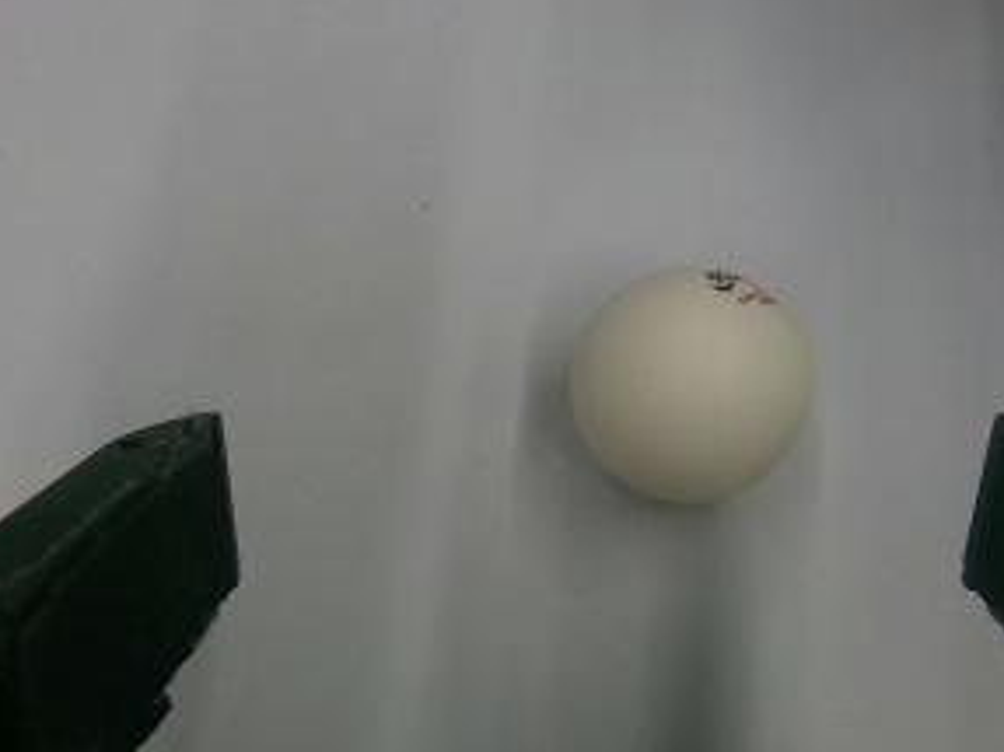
**Question:** To pick up the ball, how wide is it across, in cm? Roughly is fine.
**Answer:** 4

